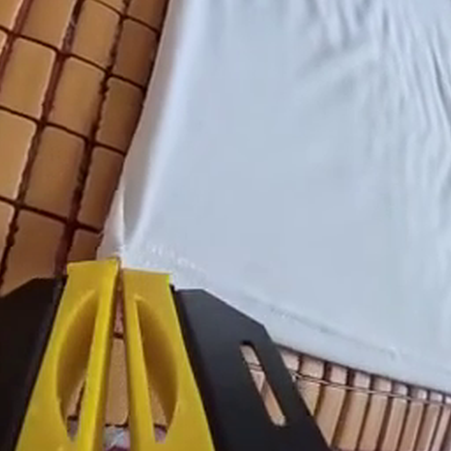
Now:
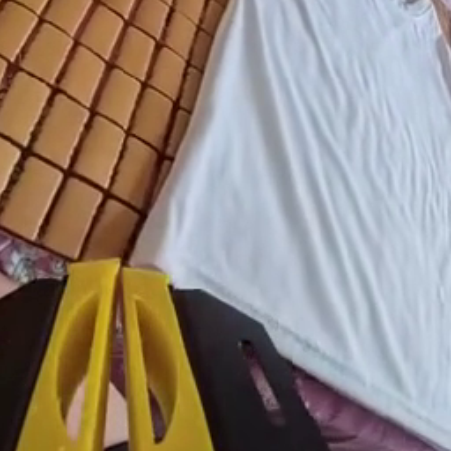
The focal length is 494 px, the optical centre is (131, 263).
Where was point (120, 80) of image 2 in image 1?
[3, 123]
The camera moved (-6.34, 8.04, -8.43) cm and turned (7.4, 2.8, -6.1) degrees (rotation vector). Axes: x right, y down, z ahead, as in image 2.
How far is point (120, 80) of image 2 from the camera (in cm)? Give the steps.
Same point in image 1: (3, 123)
Lens distortion: too large to triangulate
Estimated depth ≈ 32.9 cm
